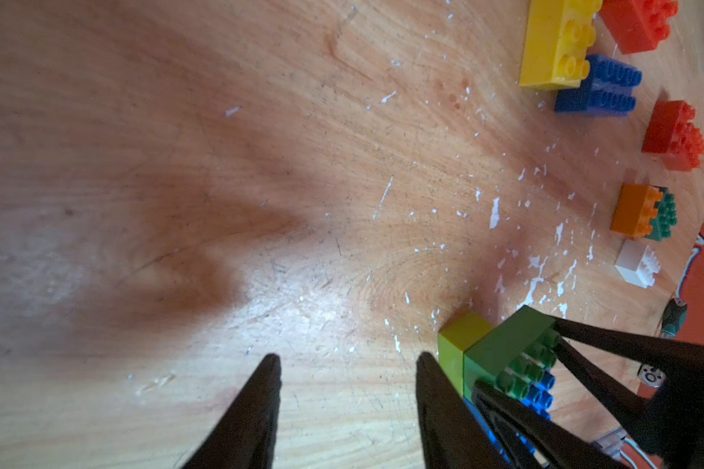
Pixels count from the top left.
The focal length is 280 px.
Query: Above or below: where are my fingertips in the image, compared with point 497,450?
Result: The fingertips appear above point 497,450 in the image.
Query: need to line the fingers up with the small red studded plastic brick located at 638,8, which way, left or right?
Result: Looks like right.
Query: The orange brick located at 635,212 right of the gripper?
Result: Yes
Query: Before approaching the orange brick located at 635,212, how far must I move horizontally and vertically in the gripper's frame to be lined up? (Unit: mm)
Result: In gripper coordinates, pointing the fingers straight at the orange brick located at 635,212 calls for a shift of 284 mm right and 42 mm down.
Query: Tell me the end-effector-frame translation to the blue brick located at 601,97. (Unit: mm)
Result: In the end effector's own frame, reaching the blue brick located at 601,97 takes a move of 163 mm right, 65 mm up and 130 mm forward.
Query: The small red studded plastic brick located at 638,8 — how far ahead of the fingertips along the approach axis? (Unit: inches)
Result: The small red studded plastic brick located at 638,8 is 6.4 in ahead.
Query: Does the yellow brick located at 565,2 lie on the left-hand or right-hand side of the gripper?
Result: That's right.
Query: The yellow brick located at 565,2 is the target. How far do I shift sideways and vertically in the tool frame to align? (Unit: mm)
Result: To center the yellow brick located at 565,2 on the tool axis, the gripper moves 113 mm right and 111 mm up.
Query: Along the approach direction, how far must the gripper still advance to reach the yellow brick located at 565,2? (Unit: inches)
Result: Approximately 4.5 in.
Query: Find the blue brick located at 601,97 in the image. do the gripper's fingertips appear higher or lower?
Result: In the image, the gripper's fingertips appear lower than the blue brick located at 601,97.
